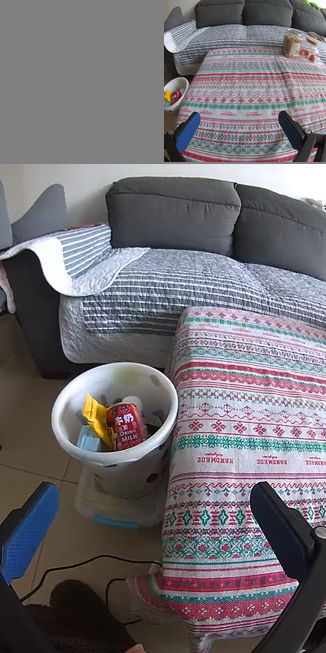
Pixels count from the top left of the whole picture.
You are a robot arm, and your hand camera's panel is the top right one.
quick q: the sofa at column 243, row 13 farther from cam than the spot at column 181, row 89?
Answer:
yes
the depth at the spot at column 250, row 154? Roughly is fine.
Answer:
159 mm
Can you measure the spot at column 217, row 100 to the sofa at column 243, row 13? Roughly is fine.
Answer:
967 mm
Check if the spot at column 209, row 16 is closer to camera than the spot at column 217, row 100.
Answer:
no
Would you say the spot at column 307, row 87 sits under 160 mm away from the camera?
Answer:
no
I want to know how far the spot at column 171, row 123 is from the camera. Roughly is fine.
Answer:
457 mm
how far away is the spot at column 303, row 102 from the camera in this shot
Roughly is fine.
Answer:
252 mm
